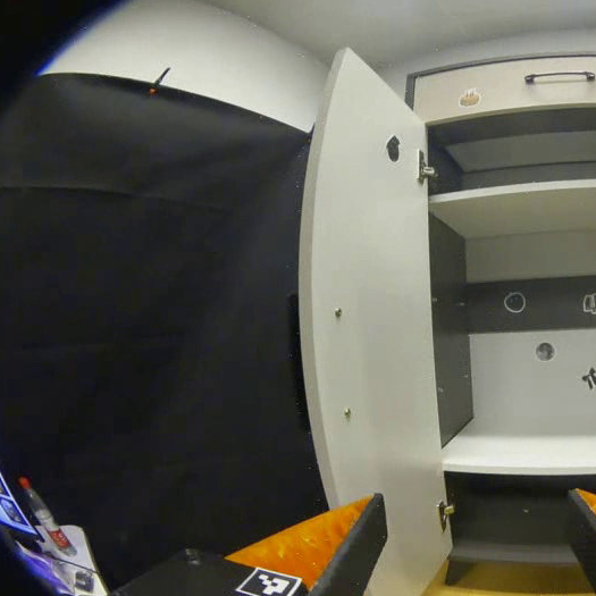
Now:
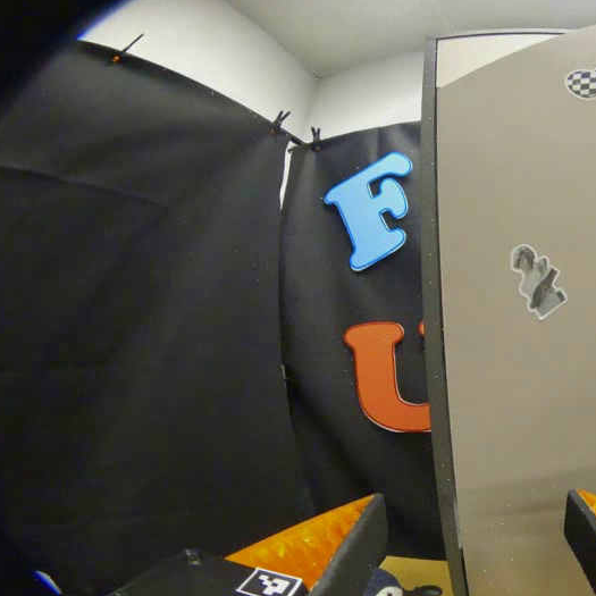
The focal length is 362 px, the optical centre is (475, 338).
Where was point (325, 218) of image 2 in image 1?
hidden
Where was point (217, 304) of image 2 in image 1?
[271, 286]
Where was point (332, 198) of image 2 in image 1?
hidden
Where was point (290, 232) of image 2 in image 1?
hidden
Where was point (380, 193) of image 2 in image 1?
hidden
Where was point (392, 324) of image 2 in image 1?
hidden
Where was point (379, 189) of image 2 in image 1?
hidden
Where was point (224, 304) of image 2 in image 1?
[277, 285]
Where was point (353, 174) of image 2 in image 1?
hidden
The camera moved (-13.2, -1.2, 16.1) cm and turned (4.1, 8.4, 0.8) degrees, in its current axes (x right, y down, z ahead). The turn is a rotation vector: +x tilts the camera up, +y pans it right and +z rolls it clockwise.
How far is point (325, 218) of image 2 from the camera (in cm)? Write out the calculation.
In image 1: hidden, so can't triangulate
Estimated depth ≈ 89.3 cm
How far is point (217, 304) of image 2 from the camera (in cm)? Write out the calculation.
In image 1: (271, 286)
Lens distortion: too large to triangulate
Estimated depth ≈ 65.8 cm
